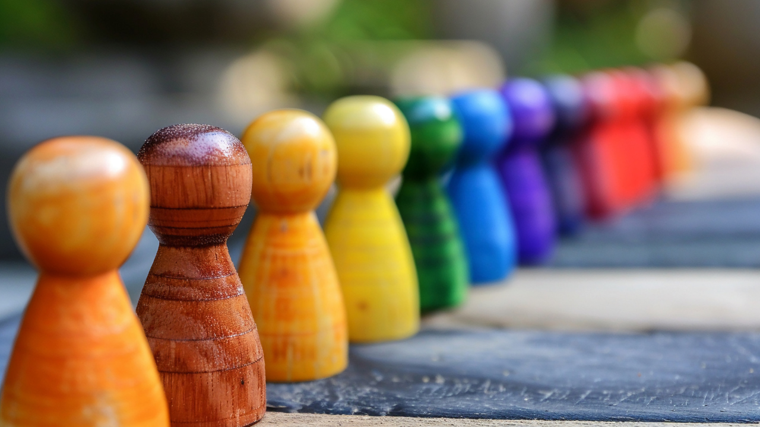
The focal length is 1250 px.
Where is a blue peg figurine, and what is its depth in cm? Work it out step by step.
Pixel: (483, 187)
Edge pixels: (477, 89), (488, 281)
Size in pixels = √((488 − 477)² + (281 − 89)²) = 192 px
Real size ≈ 5.8 cm
Distance = focal length × real size / size in pixels = 1250 × 5.8 / 192 = 37.8 cm
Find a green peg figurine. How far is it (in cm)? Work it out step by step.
Pixel: (432, 203)
Edge pixels: (425, 96), (440, 308)
Size in pixels = √((440 − 425)² + (308 − 96)²) = 213 px
Real size ≈ 5.8 cm
Distance = focal length × real size / size in pixels = 1250 × 5.8 / 213 = 34.0 cm
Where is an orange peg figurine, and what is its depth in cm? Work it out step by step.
Pixel: (293, 248)
Edge pixels: (284, 110), (301, 378)
Size in pixels = √((301 − 284)² + (378 − 110)²) = 269 px
Real size ≈ 6.2 cm
Distance = focal length × real size / size in pixels = 1250 × 6.2 / 269 = 28.8 cm
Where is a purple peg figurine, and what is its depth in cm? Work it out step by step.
Pixel: (528, 169)
Edge pixels: (523, 78), (534, 264)
Size in pixels = √((534 − 523)² + (264 − 78)²) = 186 px
Real size ≈ 6.1 cm
Distance = focal length × real size / size in pixels = 1250 × 6.1 / 186 = 41.0 cm
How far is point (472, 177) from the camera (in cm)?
37.5
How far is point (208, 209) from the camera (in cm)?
24.9
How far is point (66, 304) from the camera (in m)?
0.231
